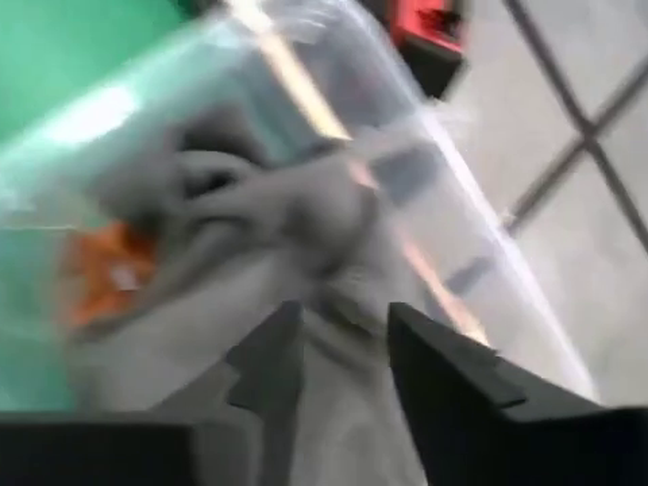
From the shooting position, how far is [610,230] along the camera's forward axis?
5.846 feet

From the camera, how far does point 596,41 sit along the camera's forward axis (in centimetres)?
176.8

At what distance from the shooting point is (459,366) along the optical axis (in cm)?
7.2

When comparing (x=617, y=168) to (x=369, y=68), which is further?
(x=617, y=168)

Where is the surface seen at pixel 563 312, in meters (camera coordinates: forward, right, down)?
(1.651, 0.881, 0.256)

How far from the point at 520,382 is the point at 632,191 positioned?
7.151ft

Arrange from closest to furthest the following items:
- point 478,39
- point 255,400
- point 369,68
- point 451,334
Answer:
point 255,400
point 451,334
point 369,68
point 478,39

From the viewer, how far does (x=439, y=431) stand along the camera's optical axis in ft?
0.253

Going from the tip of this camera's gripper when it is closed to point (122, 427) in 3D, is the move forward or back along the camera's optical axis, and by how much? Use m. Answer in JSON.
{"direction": "back", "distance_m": 0.075}

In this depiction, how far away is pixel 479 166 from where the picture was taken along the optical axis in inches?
58.63

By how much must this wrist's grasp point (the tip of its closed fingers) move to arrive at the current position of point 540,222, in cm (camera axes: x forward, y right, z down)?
(150.1, 77.0, -9.4)

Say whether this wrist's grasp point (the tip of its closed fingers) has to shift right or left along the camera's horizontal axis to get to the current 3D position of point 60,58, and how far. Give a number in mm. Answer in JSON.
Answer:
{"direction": "left", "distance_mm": 162}

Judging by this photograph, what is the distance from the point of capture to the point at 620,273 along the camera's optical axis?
1.800 m

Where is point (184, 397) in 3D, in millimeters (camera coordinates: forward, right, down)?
(61, -20, 22)

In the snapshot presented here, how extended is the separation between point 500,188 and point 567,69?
0.591 m

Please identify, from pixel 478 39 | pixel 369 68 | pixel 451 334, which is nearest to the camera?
pixel 451 334

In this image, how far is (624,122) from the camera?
1834 mm

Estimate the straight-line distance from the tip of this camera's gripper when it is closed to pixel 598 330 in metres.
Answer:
1.963

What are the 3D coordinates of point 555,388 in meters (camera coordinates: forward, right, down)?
(0.067, 0.034, 0.022)

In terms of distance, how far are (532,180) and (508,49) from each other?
1.532 ft

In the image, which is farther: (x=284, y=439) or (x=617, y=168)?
(x=617, y=168)

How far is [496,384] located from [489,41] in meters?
1.712

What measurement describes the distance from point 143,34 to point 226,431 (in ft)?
0.960

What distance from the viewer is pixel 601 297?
174.8 cm

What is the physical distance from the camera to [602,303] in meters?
1.751

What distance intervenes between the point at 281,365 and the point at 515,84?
174.2cm

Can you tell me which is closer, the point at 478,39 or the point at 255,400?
the point at 255,400
